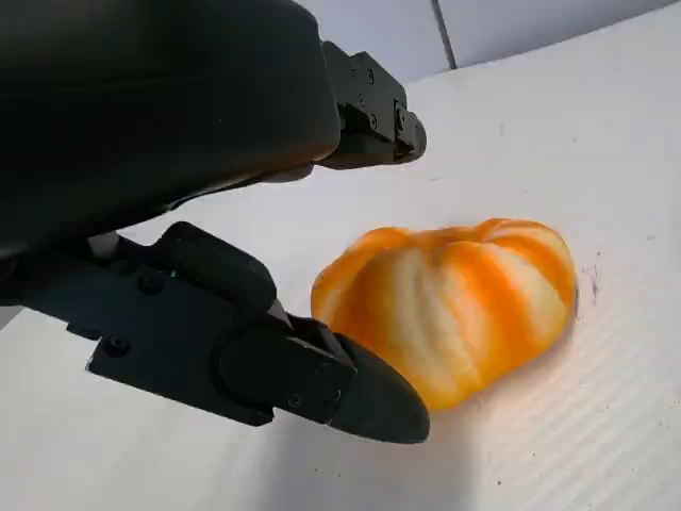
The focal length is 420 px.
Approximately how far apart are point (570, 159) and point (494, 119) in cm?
8.7

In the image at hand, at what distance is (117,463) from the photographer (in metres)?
0.217

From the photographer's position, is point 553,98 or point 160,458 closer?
point 160,458

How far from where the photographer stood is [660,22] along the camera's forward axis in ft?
1.054

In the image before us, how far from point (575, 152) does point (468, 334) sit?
171mm

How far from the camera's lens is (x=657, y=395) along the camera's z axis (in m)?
0.134

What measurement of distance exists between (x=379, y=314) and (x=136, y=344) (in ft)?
0.281

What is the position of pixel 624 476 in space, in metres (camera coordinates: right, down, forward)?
(0.081, 0.064, 0.121)

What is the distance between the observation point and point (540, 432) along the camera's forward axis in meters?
0.140

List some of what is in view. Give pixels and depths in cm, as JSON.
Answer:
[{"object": "bread", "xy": [452, 303], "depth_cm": 14.1}]

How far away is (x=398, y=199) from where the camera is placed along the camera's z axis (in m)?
0.292

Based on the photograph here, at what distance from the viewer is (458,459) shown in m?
0.145

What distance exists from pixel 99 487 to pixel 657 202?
306 mm

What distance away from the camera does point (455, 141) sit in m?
0.319

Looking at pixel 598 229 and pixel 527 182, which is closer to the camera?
pixel 598 229

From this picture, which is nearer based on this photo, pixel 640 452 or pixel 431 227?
pixel 640 452

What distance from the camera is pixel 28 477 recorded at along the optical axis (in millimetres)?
239

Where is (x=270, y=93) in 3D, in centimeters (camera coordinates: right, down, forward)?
(-1.3, -2.9, 7.3)
